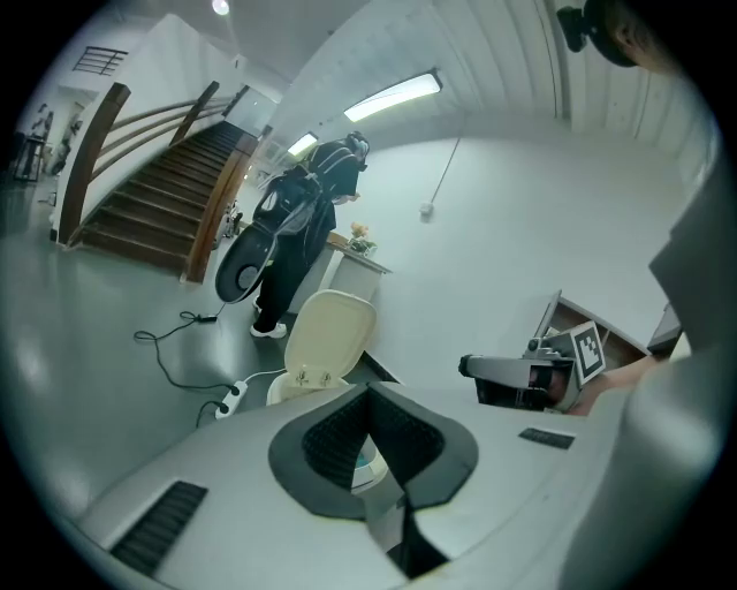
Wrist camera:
(1) what's the real distance the spot at [438, 264] to the raised lid @ [329, 335]
[A] 46.4 cm [B] 106.3 cm [C] 70.2 cm
Solution: [B]
(2) what's the real distance the spot at [348, 225] to the spot at [418, 307]
[A] 485.2 cm [B] 135.3 cm [C] 317.0 cm [D] 207.1 cm
Solution: [B]
(3) what's the real distance the spot at [308, 264] to the spot at [426, 349]
[A] 99.3 cm [B] 201.6 cm [C] 24.1 cm [D] 48.9 cm
Solution: [A]
(4) what's the real distance the spot at [302, 392] to the spot at [443, 234]
[A] 37.5 cm [B] 249.0 cm [C] 70.5 cm [D] 132.5 cm
Solution: [D]
(5) Quick one: the spot at [308, 264] or the raised lid @ [329, 335], which is farther out from the camera?
[A] the spot at [308, 264] [B] the raised lid @ [329, 335]
Solution: [A]
(6) how far away is the spot at [426, 349] from the camera in this shot
[A] 116.0 cm [B] 179.0 cm
Solution: [A]
(7) The spot at [418, 307] — depth?
[A] 60.1 cm [B] 87.1 cm [C] 126.2 cm [D] 182.8 cm
Solution: [C]
(8) I want the one farther from the camera, the spot at [302, 392] or the spot at [438, 264].
[A] the spot at [438, 264] [B] the spot at [302, 392]
Solution: [A]
